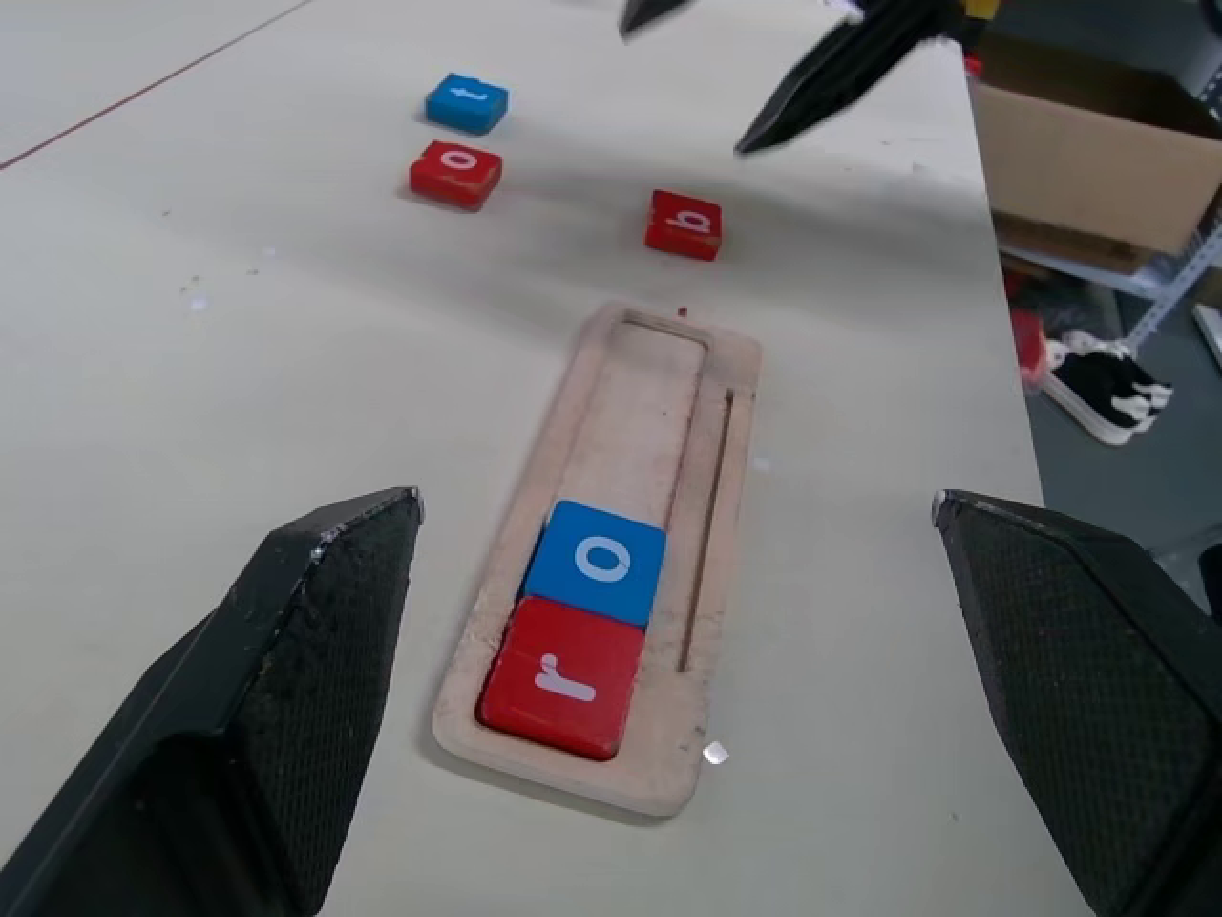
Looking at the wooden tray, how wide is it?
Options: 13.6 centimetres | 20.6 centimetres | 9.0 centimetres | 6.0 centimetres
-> 6.0 centimetres
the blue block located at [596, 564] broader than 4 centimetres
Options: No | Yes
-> No
